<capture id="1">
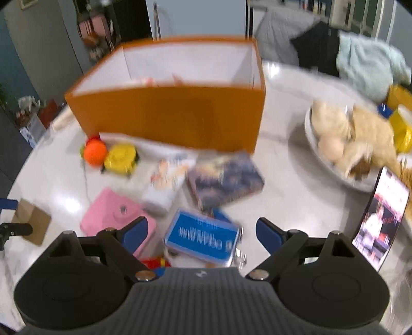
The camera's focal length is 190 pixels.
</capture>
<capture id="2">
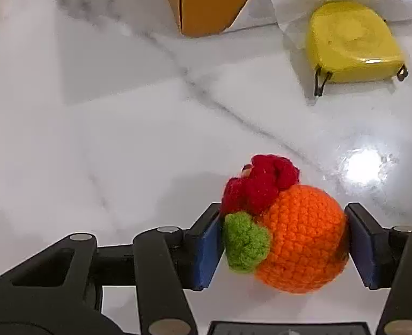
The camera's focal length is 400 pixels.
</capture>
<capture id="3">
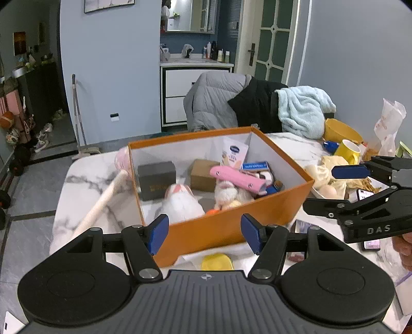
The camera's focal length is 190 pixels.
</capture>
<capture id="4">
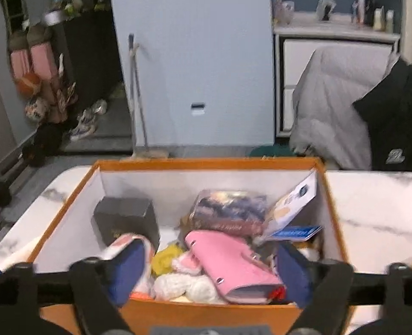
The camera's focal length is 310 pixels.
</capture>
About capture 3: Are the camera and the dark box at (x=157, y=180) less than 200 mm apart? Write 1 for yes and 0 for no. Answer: 0
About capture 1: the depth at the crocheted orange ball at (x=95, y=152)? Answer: Looks like 272 mm.
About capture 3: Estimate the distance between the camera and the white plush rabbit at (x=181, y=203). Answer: Depth: 310 mm.
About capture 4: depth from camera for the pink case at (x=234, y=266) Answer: Close to 312 mm.
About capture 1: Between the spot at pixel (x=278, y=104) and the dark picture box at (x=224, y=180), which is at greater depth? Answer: The spot at pixel (x=278, y=104) is farther.
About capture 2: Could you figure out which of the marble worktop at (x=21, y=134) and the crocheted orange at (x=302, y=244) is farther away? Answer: It would be the marble worktop.
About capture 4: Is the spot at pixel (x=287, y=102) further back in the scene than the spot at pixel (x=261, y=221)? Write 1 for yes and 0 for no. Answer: 1
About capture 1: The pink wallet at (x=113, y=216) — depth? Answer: Roughly 222 mm from the viewpoint.
